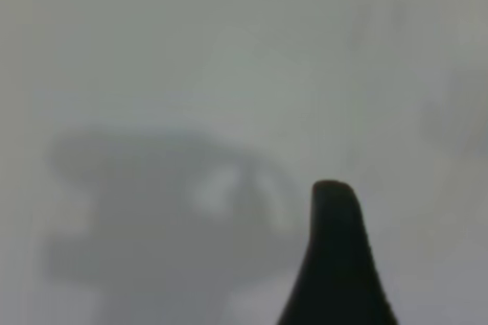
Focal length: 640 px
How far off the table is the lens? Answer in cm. 42
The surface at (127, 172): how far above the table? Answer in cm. 0
